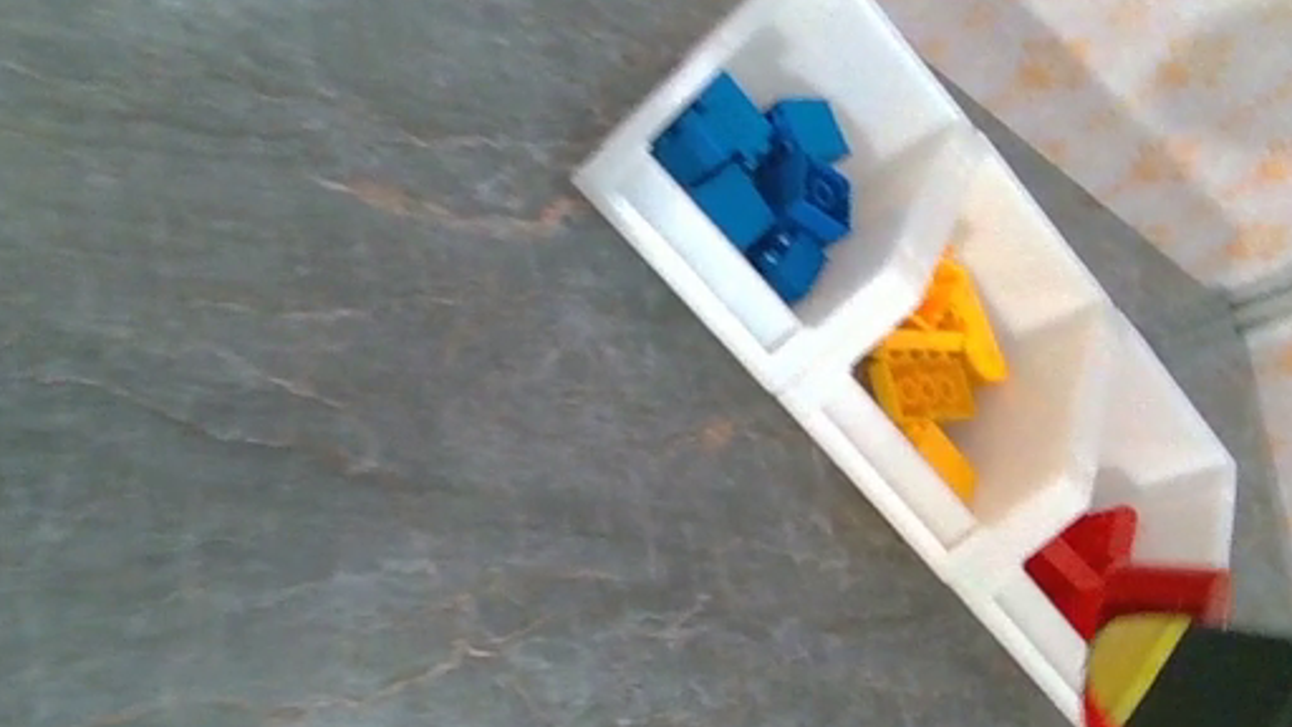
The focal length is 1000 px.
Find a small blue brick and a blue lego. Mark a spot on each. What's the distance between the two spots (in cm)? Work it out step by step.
Small blue brick: at (801, 122), depth ~ 47.6 cm
Blue lego: at (786, 256), depth ~ 43.3 cm
Offset in the image plane ~ 7.3 cm
Depth offset = 47.6 - 43.3 = 4.3 cm
Distance = sqrt(offset in the image plane**2 + depth offset**2) = sqrt(7.3**2 + 4.3**2) = 8.5 cm
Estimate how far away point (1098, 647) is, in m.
0.29
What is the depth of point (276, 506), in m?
0.30
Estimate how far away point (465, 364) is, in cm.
35.6
